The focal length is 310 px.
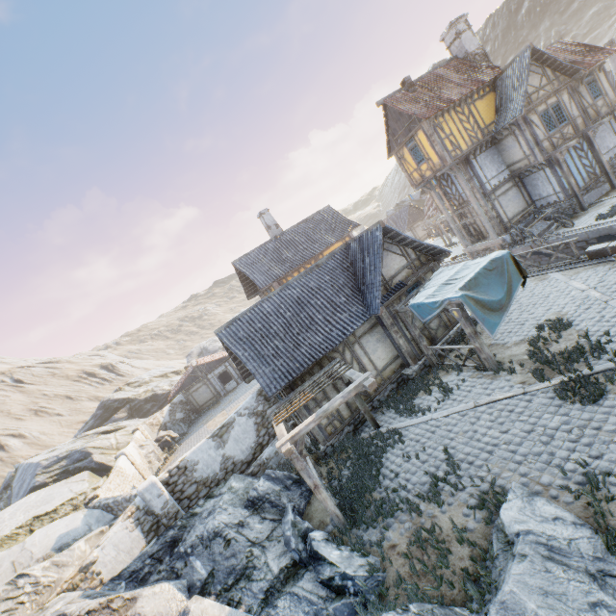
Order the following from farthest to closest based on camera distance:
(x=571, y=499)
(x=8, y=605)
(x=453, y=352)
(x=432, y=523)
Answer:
(x=453, y=352) > (x=8, y=605) > (x=432, y=523) > (x=571, y=499)

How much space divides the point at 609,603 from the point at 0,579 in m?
16.2

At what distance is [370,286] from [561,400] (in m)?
7.31

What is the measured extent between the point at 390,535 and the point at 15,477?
33.2 meters

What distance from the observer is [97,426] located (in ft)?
125

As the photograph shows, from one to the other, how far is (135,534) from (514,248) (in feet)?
80.6

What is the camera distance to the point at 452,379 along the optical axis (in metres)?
11.6

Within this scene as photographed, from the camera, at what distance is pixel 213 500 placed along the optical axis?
10672mm

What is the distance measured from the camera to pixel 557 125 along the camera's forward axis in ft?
61.0

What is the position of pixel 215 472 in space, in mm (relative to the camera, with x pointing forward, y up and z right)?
(12648, -6739, -3814)

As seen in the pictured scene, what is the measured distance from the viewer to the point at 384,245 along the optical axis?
1388 cm

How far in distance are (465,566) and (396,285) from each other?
1000 centimetres

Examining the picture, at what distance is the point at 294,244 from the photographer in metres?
24.5

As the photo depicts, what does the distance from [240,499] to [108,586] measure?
3901mm

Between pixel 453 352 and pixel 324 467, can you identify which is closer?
pixel 324 467

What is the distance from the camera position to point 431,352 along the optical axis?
13.1 metres

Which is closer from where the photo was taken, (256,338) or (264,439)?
(256,338)

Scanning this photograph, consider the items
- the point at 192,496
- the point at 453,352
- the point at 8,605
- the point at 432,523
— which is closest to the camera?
the point at 432,523

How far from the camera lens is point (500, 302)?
410 inches

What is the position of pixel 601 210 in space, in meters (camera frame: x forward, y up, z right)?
(17.44, 5.53, 16.59)

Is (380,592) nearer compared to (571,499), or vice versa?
(571,499)

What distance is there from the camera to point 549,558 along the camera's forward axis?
4984mm

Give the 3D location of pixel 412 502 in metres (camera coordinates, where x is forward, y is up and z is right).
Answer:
(7.86, -4.97, 2.66)
